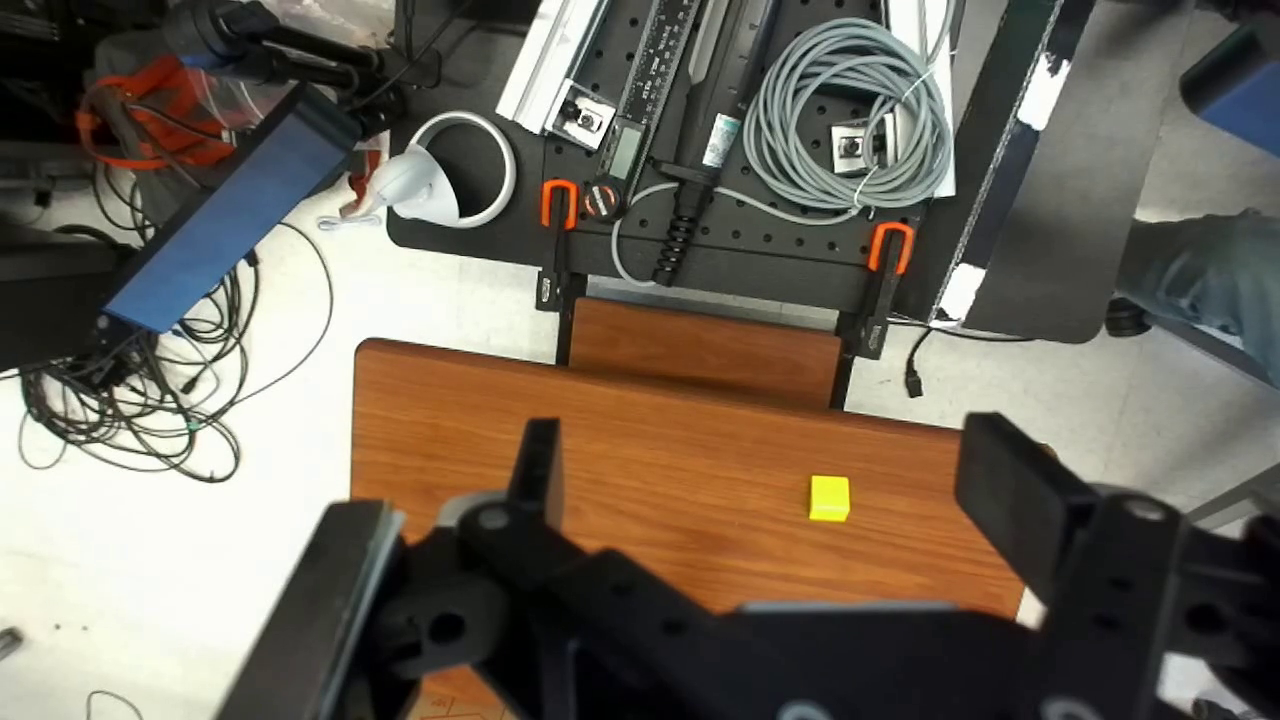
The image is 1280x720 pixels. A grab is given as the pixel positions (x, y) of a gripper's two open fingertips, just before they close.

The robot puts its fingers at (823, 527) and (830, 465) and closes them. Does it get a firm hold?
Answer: Yes

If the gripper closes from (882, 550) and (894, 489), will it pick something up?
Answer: No

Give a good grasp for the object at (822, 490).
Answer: [[796, 492], [859, 501]]

